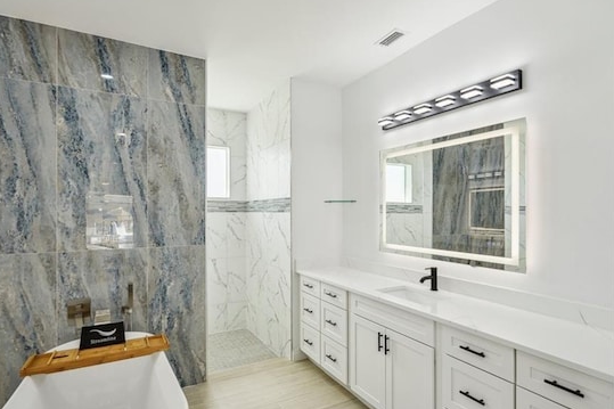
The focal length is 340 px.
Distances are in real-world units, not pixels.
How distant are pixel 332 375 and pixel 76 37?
3.33 meters

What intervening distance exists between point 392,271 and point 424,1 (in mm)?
1996

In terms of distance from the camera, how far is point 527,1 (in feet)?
6.71

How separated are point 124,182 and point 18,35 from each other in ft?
3.93

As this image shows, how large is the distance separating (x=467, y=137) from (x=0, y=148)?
10.4 ft

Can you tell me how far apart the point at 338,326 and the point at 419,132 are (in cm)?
170

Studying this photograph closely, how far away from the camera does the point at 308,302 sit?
3.22 metres

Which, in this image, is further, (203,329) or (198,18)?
(203,329)

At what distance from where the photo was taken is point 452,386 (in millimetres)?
1854

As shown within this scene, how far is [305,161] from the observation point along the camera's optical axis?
3.47 m

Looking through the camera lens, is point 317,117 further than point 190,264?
Yes

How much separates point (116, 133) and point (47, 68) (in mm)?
610

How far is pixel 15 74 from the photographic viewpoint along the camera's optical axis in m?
2.31

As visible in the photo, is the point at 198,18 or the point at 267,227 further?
the point at 267,227

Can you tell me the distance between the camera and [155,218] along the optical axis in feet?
9.06

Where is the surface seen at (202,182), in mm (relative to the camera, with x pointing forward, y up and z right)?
(2964, 188, -921)

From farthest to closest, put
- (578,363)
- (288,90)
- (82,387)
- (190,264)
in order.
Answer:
(288,90)
(190,264)
(82,387)
(578,363)

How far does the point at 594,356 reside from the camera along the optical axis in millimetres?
1396

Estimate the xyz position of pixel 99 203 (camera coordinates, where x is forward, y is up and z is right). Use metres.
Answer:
(2.56, 0.01, -1.59)

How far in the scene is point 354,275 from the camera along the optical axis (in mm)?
3108

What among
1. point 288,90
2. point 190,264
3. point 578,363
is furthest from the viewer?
point 288,90

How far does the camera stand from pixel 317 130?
3552mm

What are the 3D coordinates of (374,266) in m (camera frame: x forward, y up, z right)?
(3.15, -0.57, 0.61)
